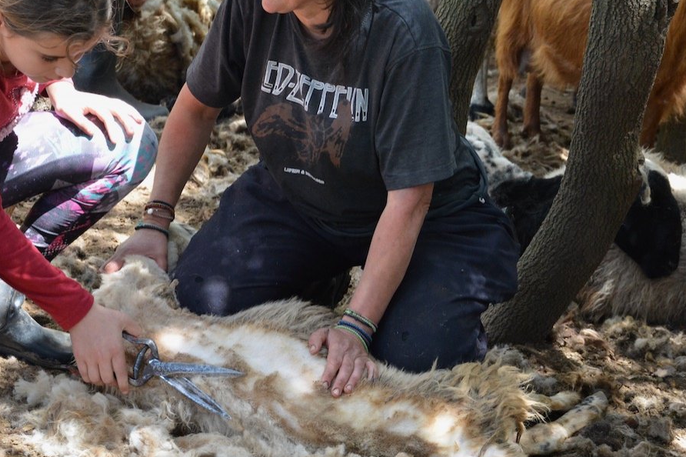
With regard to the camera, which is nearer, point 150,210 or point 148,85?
point 150,210

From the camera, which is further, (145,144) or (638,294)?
(638,294)

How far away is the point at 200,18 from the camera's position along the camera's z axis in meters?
6.31

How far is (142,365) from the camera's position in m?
2.57

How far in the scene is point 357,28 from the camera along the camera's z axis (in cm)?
260

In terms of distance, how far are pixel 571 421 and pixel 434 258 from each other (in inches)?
28.4

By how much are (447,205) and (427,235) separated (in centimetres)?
12

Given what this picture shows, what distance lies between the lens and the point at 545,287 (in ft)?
11.7

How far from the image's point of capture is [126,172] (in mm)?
3189

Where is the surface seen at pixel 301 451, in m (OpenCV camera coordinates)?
(-0.11, 0.59, 2.44)

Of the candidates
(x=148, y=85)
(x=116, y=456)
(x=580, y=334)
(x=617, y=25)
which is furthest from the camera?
(x=148, y=85)

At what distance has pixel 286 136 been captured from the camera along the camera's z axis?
2827 mm

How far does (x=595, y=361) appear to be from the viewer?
12.8ft

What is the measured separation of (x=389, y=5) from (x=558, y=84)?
14.0 feet

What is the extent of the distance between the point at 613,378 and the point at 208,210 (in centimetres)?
211

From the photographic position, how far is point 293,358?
2582 mm

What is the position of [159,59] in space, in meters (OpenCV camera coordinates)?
(-1.24, -1.14, 6.12)

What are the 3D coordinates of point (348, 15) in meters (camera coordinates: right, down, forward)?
(0.02, -0.61, 2.57)

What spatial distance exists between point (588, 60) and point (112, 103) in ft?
5.58

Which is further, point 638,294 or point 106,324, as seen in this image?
point 638,294

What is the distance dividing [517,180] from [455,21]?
1396 millimetres

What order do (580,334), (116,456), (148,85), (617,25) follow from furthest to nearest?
(148,85) → (580,334) → (617,25) → (116,456)

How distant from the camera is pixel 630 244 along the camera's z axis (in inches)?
180
